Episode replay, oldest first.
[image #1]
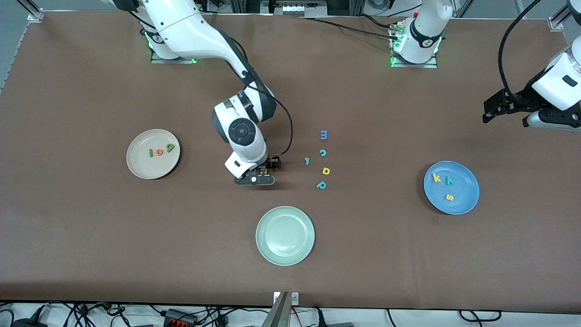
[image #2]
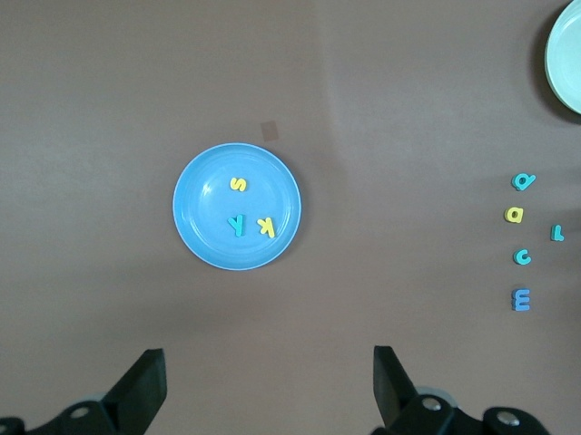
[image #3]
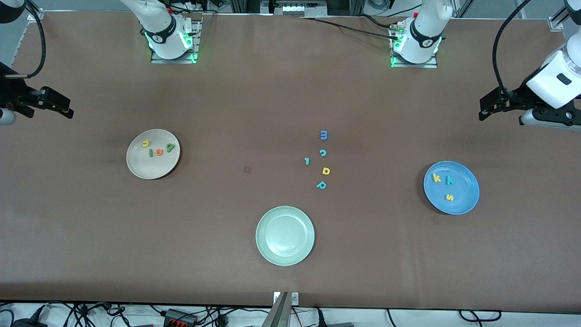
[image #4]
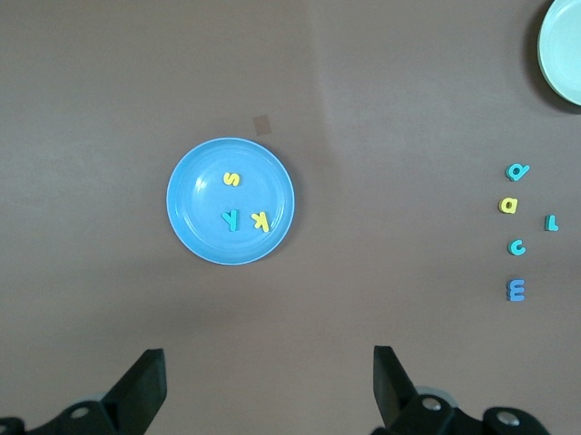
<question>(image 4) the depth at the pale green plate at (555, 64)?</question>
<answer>Approximately 21.0 inches</answer>
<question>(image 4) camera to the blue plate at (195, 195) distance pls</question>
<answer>Approximately 22.1 inches</answer>
